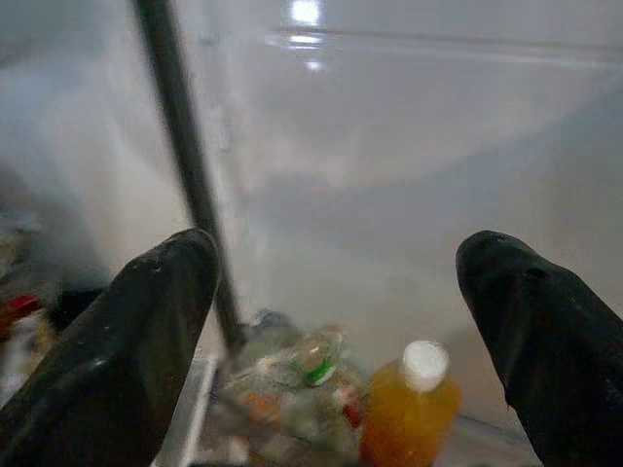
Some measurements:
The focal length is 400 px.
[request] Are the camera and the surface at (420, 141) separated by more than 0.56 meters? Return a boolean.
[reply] False
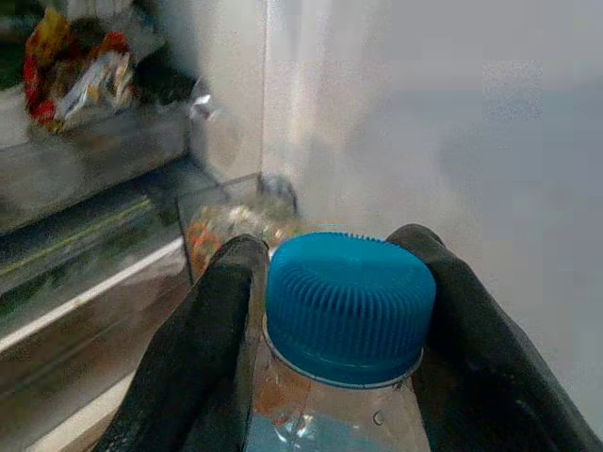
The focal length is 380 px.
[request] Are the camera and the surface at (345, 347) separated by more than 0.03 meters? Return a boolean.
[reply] True
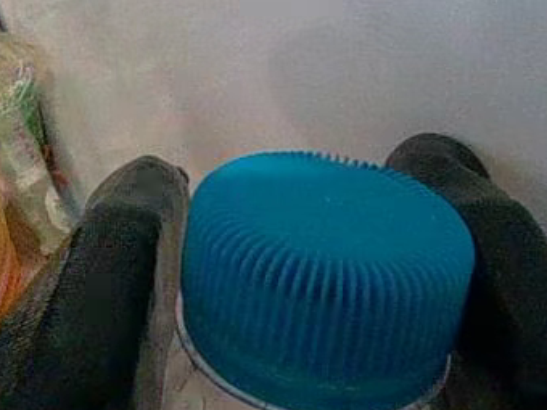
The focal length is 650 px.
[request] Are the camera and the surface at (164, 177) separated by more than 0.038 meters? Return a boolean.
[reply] True
